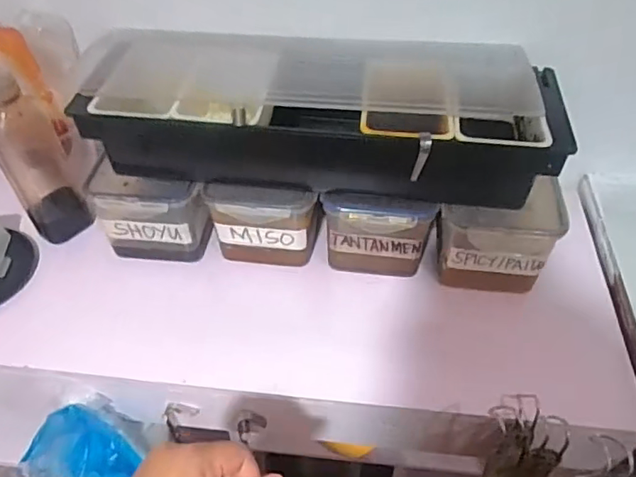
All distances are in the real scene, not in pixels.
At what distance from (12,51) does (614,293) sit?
2.385 ft

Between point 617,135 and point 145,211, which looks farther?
point 617,135

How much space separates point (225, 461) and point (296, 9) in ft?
2.091

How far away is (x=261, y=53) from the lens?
0.589m

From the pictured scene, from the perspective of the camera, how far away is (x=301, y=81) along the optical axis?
0.578 meters

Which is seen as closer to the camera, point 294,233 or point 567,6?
point 294,233

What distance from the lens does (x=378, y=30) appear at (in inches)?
30.88

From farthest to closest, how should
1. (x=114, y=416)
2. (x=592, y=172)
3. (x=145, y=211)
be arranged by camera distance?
(x=592, y=172), (x=114, y=416), (x=145, y=211)

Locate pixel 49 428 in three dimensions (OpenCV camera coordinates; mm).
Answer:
(-283, 200, 562)

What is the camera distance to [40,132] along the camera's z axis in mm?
583

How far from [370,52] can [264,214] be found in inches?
8.29

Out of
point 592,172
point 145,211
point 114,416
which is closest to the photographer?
point 145,211

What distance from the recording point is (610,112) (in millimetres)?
687

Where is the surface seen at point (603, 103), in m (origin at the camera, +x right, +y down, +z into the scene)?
(0.368, -0.173, 0.688)

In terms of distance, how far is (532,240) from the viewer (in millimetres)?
542

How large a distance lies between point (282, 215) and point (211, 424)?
267 millimetres

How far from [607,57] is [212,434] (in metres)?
0.677

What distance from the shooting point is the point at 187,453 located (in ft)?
1.098

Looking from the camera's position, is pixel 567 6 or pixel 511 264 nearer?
pixel 511 264

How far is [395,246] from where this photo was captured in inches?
23.35

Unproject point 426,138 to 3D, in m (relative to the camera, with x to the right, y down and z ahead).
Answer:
(0.100, -0.092, 0.492)

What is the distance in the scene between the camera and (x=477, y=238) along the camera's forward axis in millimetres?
540

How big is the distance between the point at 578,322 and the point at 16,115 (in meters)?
0.658
